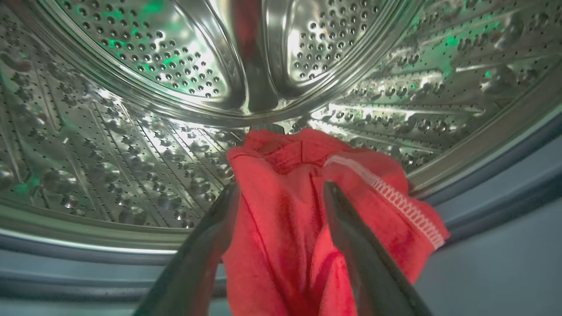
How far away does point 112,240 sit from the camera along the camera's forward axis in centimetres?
13.7

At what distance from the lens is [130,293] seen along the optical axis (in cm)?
12.8

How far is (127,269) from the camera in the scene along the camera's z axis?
136 mm

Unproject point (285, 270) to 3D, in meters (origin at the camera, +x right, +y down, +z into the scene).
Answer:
(0.002, 0.068, 0.122)

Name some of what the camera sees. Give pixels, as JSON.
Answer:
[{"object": "grey seal", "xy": [505, 197]}, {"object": "drum", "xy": [131, 131]}]

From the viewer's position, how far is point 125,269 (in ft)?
0.445

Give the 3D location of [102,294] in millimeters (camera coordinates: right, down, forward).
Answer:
(-109, 86, 121)

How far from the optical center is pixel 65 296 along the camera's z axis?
0.361ft

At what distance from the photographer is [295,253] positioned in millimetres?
125

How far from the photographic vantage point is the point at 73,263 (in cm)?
12.2

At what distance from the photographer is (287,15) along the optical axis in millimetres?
289
